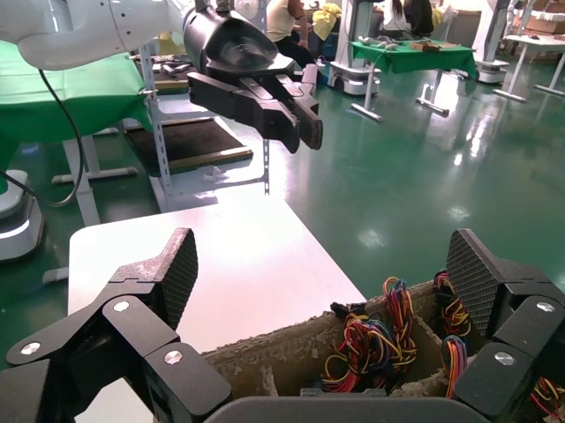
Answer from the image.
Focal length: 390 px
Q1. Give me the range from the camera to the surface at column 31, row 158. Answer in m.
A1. 2.58 m

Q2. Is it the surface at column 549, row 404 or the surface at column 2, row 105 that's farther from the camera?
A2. The surface at column 2, row 105

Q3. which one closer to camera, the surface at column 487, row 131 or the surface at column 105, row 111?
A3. The surface at column 105, row 111

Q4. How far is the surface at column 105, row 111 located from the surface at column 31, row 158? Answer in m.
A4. 1.63 m

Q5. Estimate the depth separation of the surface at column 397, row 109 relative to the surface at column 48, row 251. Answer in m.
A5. 1.80 m

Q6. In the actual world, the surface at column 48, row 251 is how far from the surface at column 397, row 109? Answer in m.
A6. 3.03 m

